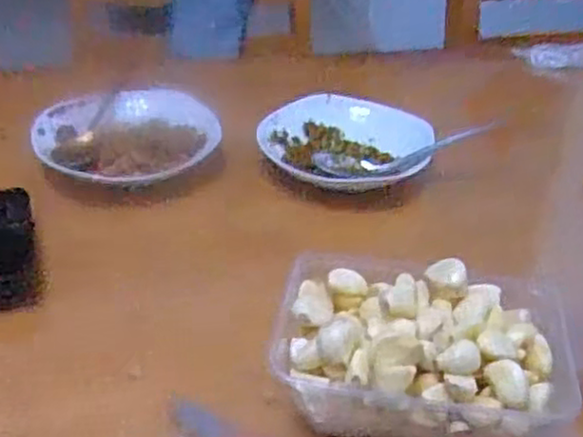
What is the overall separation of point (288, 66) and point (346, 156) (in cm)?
66.2

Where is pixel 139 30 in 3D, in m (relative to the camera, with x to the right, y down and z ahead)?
(-0.266, -0.329, 1.276)

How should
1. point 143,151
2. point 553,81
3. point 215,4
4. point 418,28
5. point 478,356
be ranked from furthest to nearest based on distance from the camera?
point 215,4 > point 418,28 > point 553,81 > point 143,151 > point 478,356

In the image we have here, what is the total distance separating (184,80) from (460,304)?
98.9cm

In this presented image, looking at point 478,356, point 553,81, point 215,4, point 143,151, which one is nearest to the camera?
point 478,356

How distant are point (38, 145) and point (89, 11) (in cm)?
70.4

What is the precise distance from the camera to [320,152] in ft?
2.088

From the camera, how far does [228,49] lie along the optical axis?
50.96 inches

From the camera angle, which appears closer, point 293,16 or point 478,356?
point 478,356

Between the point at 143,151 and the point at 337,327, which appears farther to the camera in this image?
the point at 143,151

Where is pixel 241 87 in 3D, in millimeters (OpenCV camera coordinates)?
(-90, -235, 1301)

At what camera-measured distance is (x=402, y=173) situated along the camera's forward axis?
623 millimetres

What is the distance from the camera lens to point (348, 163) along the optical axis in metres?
0.635

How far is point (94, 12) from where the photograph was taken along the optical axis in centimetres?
124.2

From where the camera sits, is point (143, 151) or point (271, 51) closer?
point (143, 151)

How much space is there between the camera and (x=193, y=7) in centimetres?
126.5

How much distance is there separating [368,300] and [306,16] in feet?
3.011

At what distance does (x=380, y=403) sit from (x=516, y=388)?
2.76 inches

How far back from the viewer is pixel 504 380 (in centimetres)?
37.0

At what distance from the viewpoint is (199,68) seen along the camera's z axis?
4.279 feet

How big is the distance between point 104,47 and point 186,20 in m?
0.151

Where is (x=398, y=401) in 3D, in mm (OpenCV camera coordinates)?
(56, 95, 371)

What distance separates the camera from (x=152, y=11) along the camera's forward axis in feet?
4.141
